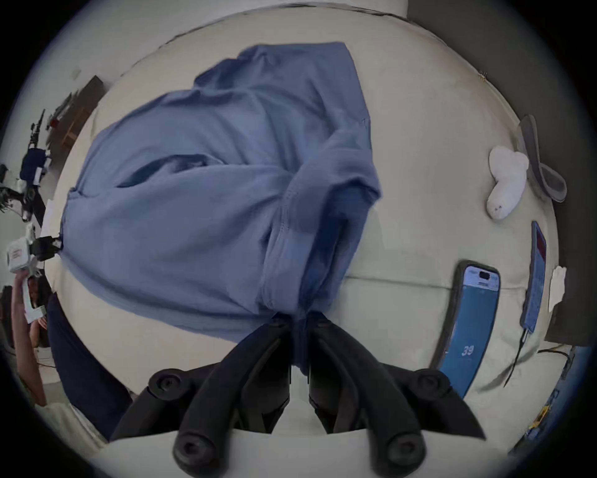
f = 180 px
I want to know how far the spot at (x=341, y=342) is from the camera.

7.0 centimetres, roughly.

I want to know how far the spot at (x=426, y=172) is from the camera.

12.8 centimetres, roughly.

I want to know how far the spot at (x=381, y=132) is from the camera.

13.9 centimetres, roughly.

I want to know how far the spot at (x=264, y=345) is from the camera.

7.1 centimetres, roughly.

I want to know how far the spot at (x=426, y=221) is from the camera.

12.6 centimetres, roughly.

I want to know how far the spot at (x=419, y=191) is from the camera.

12.8 centimetres, roughly.

